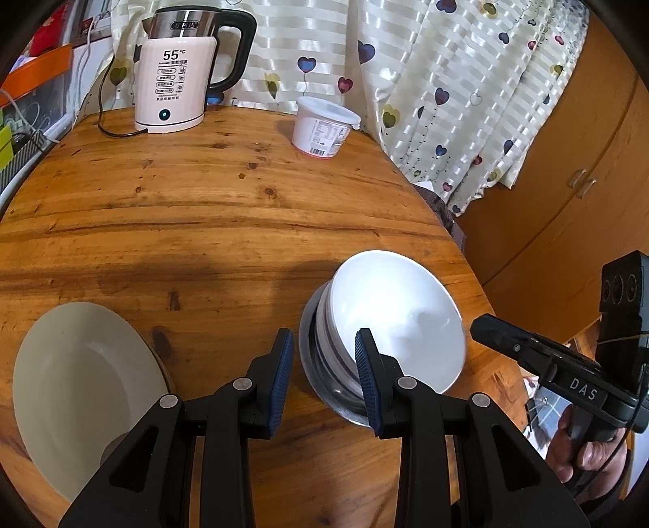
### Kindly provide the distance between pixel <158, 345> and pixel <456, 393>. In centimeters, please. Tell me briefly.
Close to 29.4 cm.

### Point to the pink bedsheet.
I don't see the pink bedsheet anywhere in the frame.

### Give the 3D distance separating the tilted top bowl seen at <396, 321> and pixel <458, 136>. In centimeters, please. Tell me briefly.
Close to 88.5 cm.

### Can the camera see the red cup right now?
Nope.

